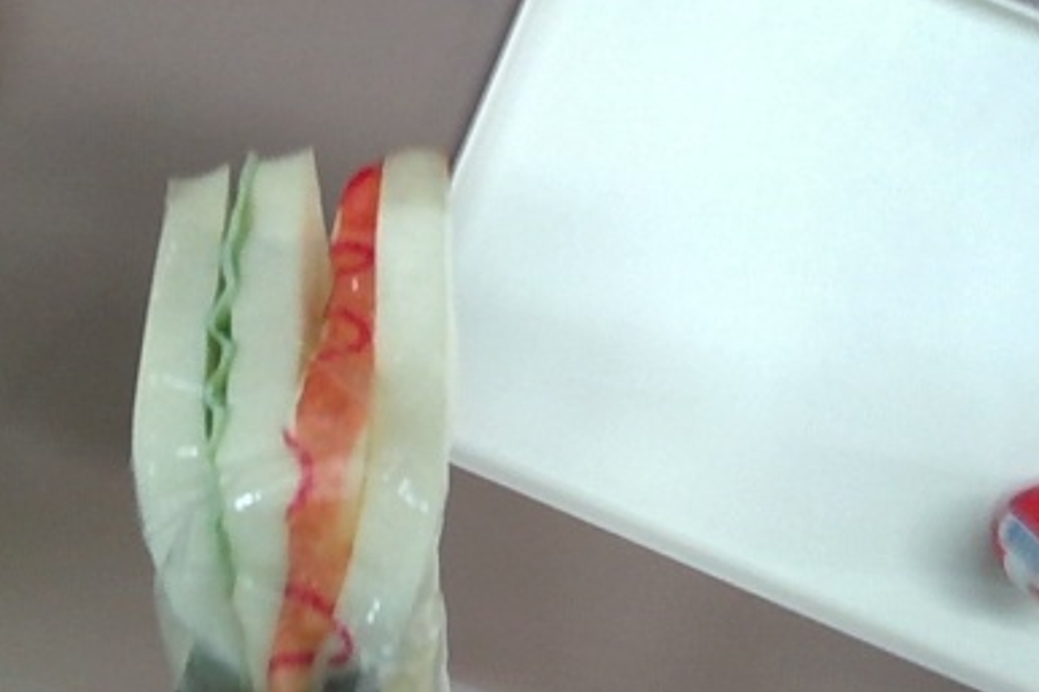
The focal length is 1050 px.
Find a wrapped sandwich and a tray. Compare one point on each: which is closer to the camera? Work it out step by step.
Wrapped sandwich: at (300, 421), depth ≈ 14.0 cm
Tray: at (816, 259), depth ≈ 42.7 cm
Comparison: 14.0 < 42.7
Closer to the camera: wrapped sandwich
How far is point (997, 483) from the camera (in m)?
0.43
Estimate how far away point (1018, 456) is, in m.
0.43
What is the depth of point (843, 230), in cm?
42.3
